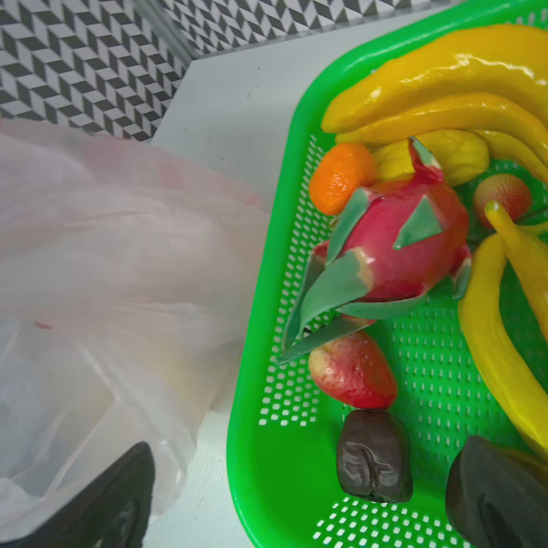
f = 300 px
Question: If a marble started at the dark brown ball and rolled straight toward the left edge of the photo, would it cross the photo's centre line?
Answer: yes

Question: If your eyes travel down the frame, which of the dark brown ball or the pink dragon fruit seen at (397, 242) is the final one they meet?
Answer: the dark brown ball

